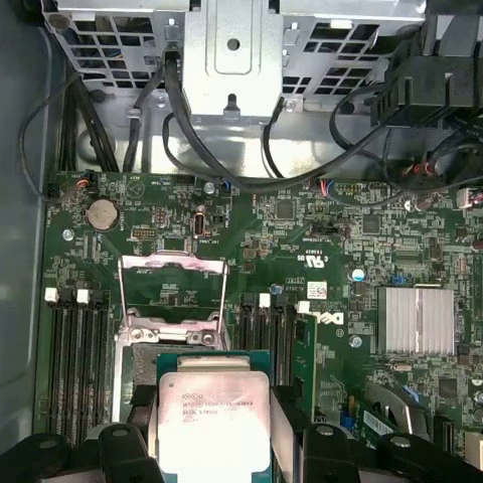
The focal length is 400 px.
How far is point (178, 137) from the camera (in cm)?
28.9
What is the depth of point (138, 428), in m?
0.12
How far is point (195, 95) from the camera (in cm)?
19.2
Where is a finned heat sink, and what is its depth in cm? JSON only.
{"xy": [415, 320], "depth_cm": 25.1}
